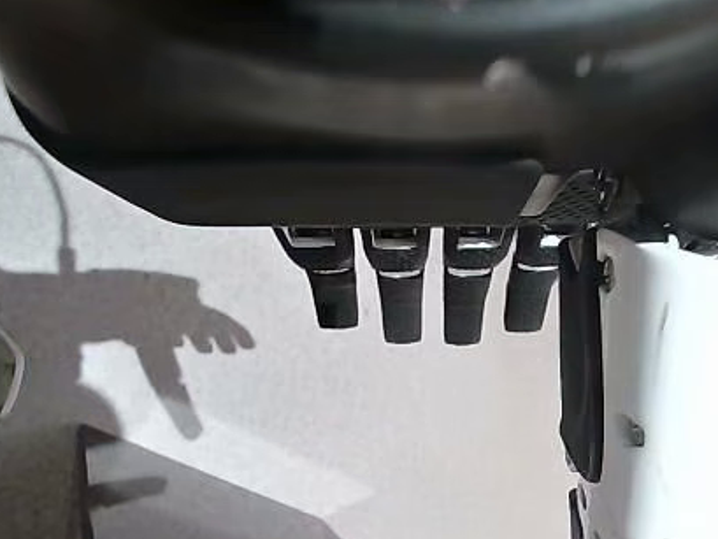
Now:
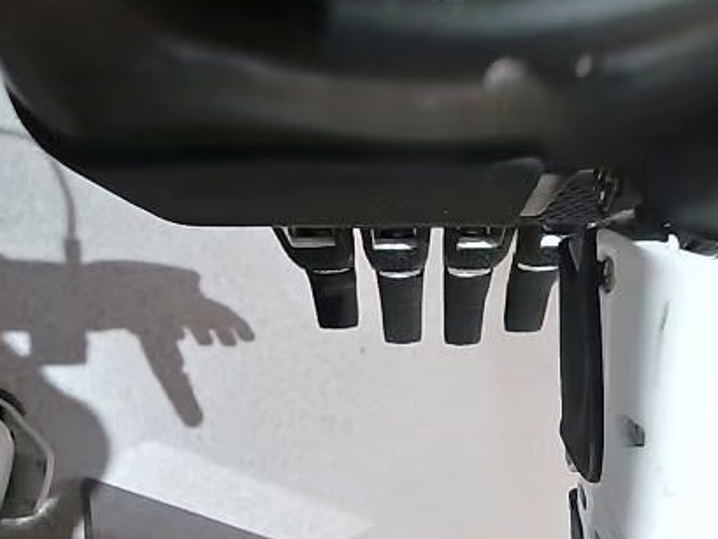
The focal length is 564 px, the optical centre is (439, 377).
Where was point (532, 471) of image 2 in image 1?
[536, 444]
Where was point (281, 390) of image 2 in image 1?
[283, 346]
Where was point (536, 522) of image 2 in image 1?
[539, 496]
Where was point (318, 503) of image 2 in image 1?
[319, 464]
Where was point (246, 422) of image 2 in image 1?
[246, 377]
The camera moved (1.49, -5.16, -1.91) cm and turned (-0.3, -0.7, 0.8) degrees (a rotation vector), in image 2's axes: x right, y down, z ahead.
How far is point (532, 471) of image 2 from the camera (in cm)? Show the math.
In image 1: (536, 444)
Lens distortion: small
With the camera's turn undone = (536, 444) rotated by (0.3, 0.7, -0.8) degrees = (544, 440)
Disparity in y = 440 − 471 = -31 px
Pixels from centre = 440 − 377 = 63 px
Depth = (focal length × move down − pixels from centre × move ahead) ÷ disparity = (564 × (-5.16) − 63 × (-1.91)) ÷ (-31) = (-2910.24 − (-120.33)) ÷ (-31) = -2789.91 ÷ (-31) = 90.0 cm
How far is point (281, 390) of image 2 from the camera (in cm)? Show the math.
In image 1: (283, 346)
Lens distortion: small
With the camera's turn undone = (283, 346) rotated by (0.3, 0.7, -0.8) degrees = (290, 345)
Disparity in y = 345 − 390 = -45 px
Pixels from centre = 345 − 377 = -32 px
Depth = (focal length × move down − pixels from centre × move ahead) ÷ disparity = (564 × (-5.16) − (-32) × (-1.91)) ÷ (-45) = (-2910.24 − 61.12) ÷ (-45) = -2971.36 ÷ (-45) = 66.0 cm
